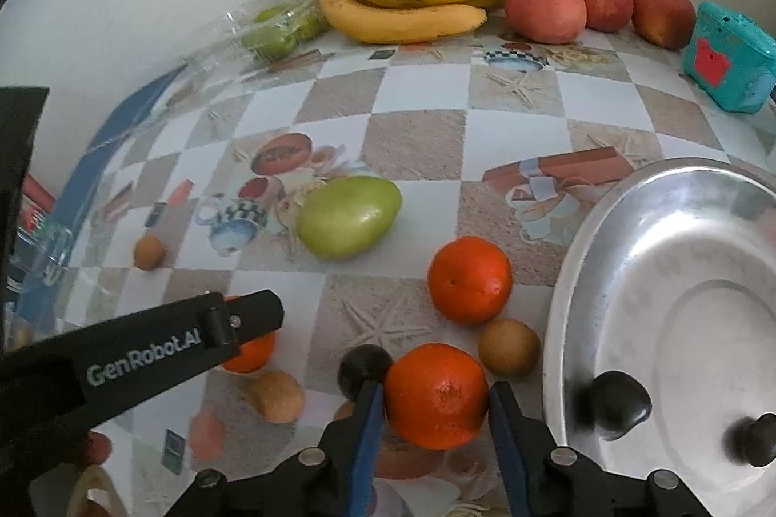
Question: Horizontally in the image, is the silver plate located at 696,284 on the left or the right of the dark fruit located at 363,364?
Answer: right

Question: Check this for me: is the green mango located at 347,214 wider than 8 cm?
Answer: no

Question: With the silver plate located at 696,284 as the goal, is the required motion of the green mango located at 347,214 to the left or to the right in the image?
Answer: right

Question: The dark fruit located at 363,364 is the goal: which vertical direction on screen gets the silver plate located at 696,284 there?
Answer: down

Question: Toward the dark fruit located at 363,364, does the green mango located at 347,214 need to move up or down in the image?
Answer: down

